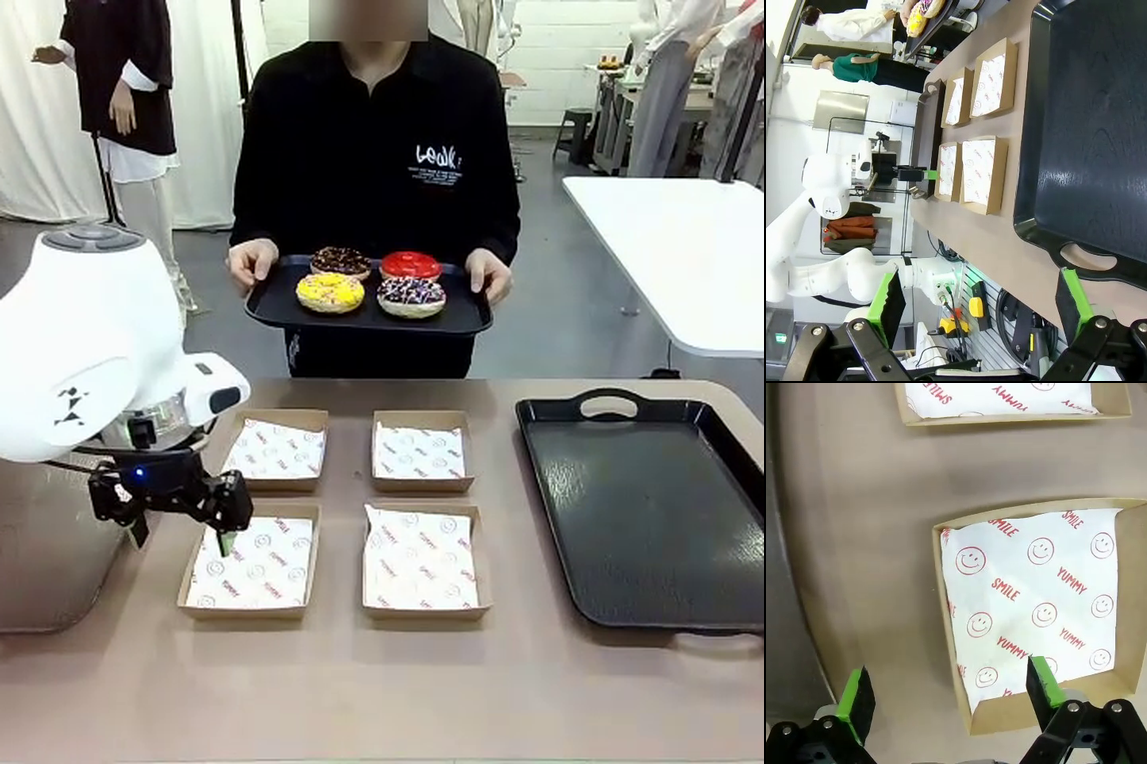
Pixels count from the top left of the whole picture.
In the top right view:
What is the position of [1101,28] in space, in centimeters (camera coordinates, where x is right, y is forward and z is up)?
(18.5, 30.0, 21.3)

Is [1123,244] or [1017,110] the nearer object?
[1123,244]

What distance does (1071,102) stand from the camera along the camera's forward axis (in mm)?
354

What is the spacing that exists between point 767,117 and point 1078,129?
4.240m

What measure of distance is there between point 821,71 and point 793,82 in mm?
444

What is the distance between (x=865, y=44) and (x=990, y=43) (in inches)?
142.91

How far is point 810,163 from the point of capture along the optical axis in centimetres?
64.7

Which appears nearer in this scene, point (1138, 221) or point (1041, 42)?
point (1138, 221)

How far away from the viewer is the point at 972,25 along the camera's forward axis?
264.5 centimetres

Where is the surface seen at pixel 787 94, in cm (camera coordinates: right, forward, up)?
(-241.8, 347.0, 136.4)

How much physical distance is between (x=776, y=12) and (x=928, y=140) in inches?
150.34

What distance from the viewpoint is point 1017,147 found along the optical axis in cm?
48.3

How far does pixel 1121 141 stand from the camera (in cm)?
27.7

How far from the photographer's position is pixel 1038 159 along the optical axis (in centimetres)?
41.5

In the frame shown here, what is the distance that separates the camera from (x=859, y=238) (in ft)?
12.845

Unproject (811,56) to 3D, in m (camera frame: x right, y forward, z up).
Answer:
(-2.176, 3.597, 1.985)

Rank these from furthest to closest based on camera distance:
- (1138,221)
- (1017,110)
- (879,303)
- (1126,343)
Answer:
1. (1017,110)
2. (1138,221)
3. (879,303)
4. (1126,343)

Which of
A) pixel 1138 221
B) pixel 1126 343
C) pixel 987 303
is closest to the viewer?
pixel 1126 343

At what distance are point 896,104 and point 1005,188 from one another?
3749mm

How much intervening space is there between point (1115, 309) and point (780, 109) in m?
4.358

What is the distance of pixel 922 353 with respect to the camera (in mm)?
1089

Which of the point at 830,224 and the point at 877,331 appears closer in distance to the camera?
the point at 877,331

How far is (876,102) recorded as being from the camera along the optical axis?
152.00 inches
